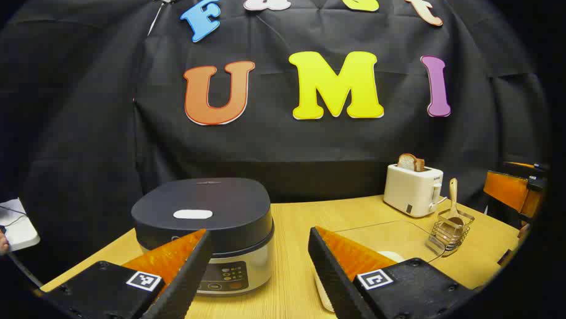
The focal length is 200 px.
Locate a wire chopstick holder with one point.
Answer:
[450,232]

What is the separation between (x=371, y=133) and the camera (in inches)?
24.47

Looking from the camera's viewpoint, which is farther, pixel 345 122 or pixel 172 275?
pixel 345 122

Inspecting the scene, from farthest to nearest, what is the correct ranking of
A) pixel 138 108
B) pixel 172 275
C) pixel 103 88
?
pixel 138 108 → pixel 103 88 → pixel 172 275

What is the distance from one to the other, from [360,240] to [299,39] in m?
0.759

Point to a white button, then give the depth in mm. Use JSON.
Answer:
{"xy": [192, 214], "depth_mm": 208}

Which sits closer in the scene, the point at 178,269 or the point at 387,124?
the point at 178,269

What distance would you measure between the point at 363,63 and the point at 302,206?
0.613 m

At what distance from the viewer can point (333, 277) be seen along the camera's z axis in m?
0.087

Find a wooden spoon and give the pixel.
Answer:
(453, 195)

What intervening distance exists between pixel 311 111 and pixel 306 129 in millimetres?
72

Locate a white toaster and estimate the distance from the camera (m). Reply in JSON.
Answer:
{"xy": [414, 187], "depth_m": 0.476}

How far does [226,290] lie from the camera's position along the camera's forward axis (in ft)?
0.657

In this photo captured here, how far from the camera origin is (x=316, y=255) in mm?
126

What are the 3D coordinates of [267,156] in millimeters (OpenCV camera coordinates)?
(-51, -10, 664)

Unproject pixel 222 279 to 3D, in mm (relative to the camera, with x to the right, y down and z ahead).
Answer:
(-70, 172, 193)

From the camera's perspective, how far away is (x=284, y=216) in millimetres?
585

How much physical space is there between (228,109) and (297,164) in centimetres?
32.7

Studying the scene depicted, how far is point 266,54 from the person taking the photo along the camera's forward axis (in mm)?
633

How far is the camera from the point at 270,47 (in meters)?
0.625

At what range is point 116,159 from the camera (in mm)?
595
